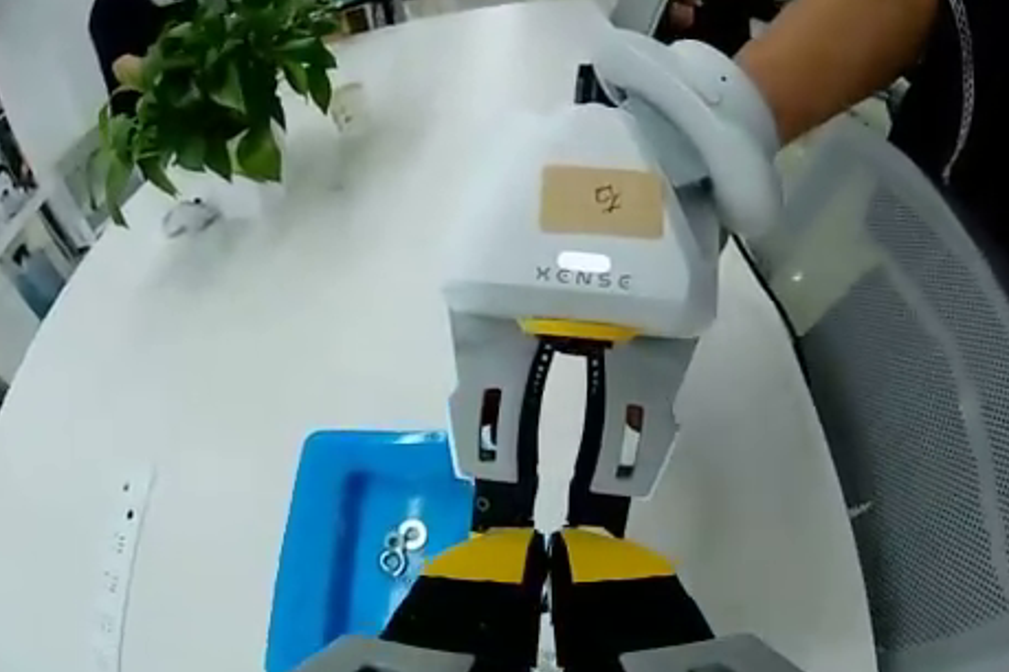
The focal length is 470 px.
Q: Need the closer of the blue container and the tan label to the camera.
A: Closer: the tan label
